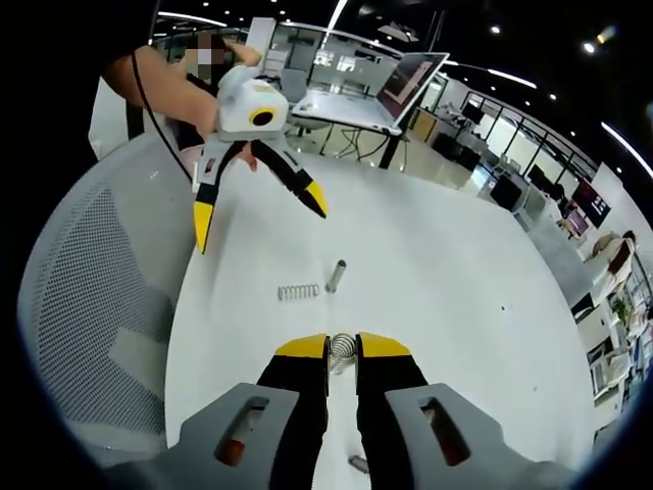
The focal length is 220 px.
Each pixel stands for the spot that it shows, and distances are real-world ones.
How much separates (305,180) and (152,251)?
225mm

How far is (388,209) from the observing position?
479 millimetres

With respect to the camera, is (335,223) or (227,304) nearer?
(227,304)

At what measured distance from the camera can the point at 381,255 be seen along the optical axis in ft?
1.202

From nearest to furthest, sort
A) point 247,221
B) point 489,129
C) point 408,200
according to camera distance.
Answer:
point 247,221
point 408,200
point 489,129

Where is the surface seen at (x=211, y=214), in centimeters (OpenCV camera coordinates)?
(-12.2, -2.7, 18.9)

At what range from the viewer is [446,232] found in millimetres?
488

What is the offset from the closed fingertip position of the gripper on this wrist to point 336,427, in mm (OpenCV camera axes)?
(-3, 135, 42)

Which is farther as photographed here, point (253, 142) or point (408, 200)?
point (408, 200)

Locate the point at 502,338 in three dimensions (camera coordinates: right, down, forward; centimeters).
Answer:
(33.0, 19.0, 29.9)

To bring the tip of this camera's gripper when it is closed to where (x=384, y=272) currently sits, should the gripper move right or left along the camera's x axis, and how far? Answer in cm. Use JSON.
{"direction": "right", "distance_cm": 7.6}

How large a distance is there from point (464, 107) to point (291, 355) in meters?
5.184

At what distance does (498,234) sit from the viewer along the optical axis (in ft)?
1.976

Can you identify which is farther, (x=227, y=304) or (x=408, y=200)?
(x=408, y=200)

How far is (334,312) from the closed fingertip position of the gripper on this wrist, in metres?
0.148

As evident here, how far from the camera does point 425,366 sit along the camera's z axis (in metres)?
0.240

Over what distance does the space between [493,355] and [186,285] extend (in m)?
0.501

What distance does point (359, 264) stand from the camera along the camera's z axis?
340 mm

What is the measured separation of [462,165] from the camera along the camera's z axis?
13.427 ft

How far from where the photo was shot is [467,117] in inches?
134.94

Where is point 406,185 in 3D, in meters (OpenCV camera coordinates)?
(0.214, -0.169, 0.606)

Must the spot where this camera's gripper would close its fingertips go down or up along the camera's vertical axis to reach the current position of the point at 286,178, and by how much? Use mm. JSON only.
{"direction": "up", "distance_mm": 143}

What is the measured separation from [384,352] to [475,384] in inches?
11.72

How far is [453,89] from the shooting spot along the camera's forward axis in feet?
12.807

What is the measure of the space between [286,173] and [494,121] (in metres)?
6.108

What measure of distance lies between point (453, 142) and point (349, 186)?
15.198 ft

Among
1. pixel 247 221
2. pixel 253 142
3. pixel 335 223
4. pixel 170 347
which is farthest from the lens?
pixel 335 223
